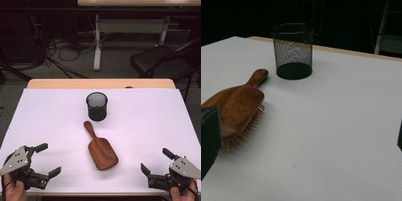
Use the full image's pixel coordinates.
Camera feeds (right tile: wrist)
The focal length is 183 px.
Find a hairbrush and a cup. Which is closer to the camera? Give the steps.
Hairbrush: pixel (237, 107), depth ~ 23.1 cm
Cup: pixel (293, 50), depth ~ 35.4 cm
Compare the depths: 23.1 < 35.4
Closer to the camera: hairbrush
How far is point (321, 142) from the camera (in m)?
0.239
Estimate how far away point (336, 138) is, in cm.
24.2
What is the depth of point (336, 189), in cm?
18.4
